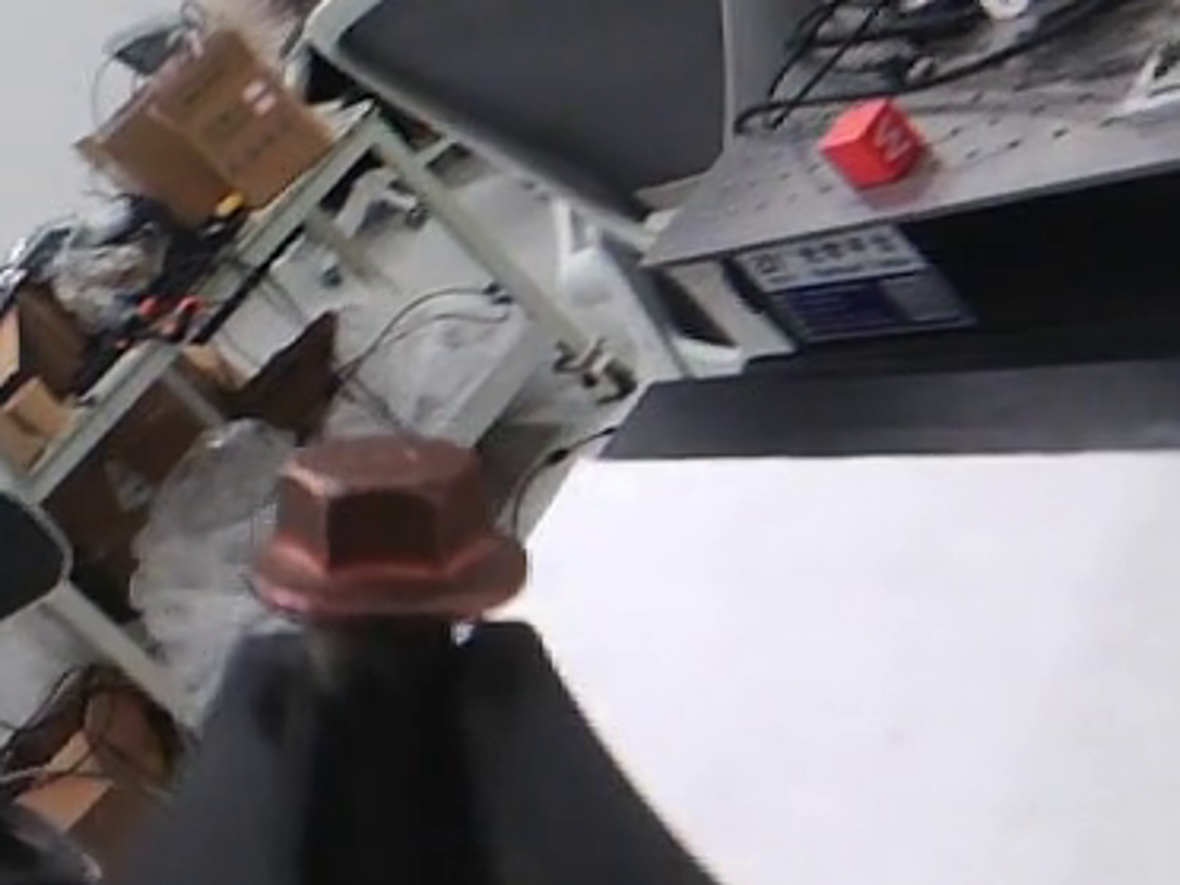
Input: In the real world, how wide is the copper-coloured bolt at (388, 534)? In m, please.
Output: Around 0.015 m
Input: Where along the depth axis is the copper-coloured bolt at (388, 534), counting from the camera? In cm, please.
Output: Around 10.1 cm
